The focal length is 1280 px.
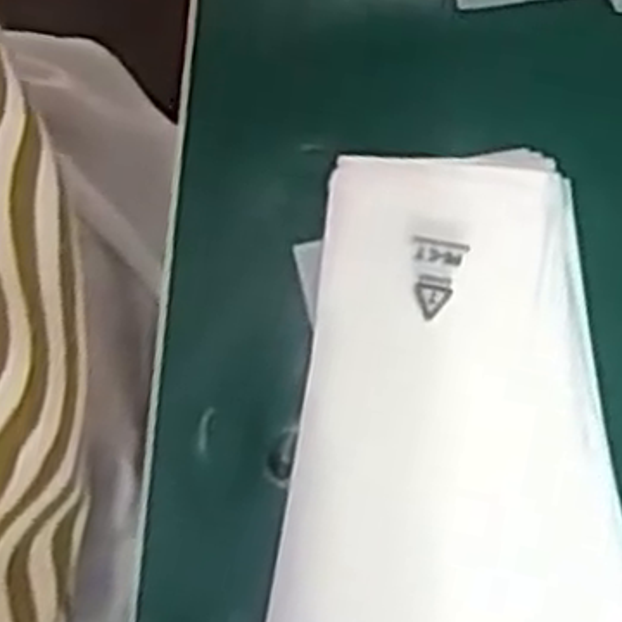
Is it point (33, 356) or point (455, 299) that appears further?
point (455, 299)

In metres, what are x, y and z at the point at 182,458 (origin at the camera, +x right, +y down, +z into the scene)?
(-0.041, 0.047, 0.415)

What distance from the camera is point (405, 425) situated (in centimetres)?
40.8

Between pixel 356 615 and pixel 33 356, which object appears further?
pixel 356 615

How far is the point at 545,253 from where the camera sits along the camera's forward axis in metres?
0.408

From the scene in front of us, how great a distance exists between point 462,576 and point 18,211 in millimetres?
188

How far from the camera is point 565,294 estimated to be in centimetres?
40.8

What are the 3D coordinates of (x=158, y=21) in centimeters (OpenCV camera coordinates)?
(-6.9, -13.1, 57.4)

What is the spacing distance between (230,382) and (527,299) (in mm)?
100

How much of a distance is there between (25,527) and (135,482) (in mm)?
123

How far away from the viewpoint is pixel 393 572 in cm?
40.3

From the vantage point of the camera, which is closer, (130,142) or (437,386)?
(437,386)

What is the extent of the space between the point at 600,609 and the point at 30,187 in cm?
21.9

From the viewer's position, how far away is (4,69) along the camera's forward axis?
28.9cm

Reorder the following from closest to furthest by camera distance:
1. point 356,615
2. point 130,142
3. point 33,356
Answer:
1. point 33,356
2. point 356,615
3. point 130,142

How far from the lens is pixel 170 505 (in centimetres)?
41.2

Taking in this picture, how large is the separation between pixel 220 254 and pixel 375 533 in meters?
0.104

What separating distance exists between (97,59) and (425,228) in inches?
7.51

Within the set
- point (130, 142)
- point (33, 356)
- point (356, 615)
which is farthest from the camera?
point (130, 142)

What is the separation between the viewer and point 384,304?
16.24 inches

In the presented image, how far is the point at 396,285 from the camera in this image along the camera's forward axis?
41.2 centimetres

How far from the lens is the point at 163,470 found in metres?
0.414

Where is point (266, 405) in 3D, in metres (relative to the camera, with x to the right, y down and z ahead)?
(-0.014, 0.030, 0.417)
